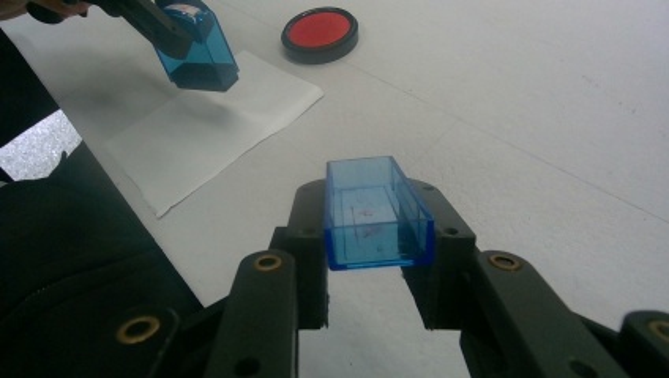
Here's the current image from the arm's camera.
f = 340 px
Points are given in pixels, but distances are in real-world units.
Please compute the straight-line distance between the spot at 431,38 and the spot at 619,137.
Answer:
~157 mm
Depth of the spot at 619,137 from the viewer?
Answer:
~209 mm
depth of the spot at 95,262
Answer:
~214 mm
